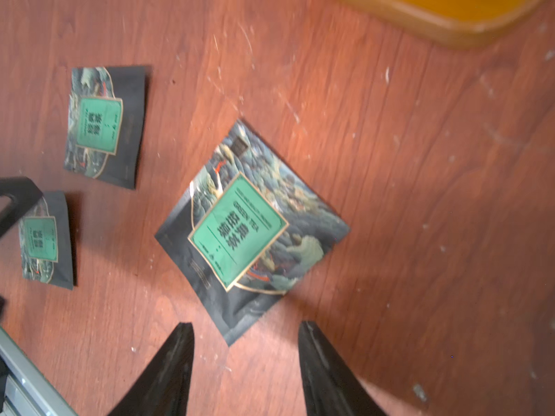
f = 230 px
d_depth(the point at x=34, y=199, the point at x=487, y=227) = 4 cm
range the point at x=490, y=170 to the point at x=60, y=192 = 27 cm
sensor-to-point at x=503, y=399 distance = 10 cm
distance from the point at x=503, y=399 to the point at x=487, y=227 = 6 cm
the point at x=490, y=170 z-depth = 10 cm
closest to lens, the point at x=60, y=192 or the point at x=241, y=162 = the point at x=241, y=162
distance between the point at x=25, y=146 and the point at x=241, y=162 = 24 cm
